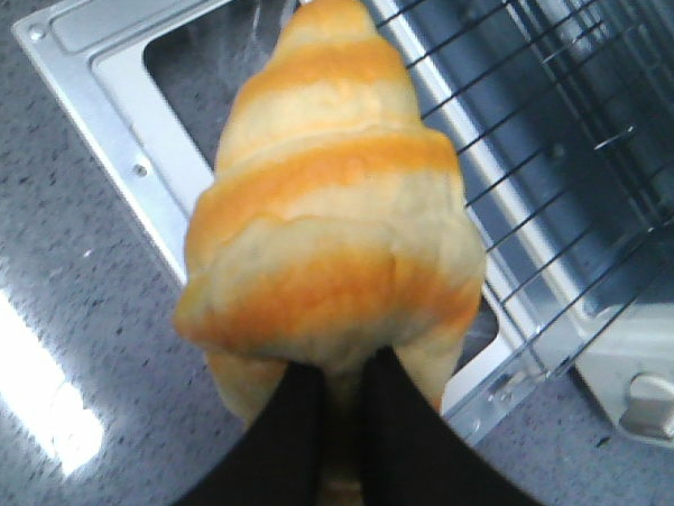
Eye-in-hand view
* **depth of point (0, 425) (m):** 0.254
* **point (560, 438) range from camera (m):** 0.347
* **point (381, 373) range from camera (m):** 0.099
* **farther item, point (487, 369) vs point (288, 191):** point (487, 369)
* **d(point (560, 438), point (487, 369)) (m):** 0.095
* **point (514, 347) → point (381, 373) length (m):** 0.223
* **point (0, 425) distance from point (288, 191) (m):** 0.221
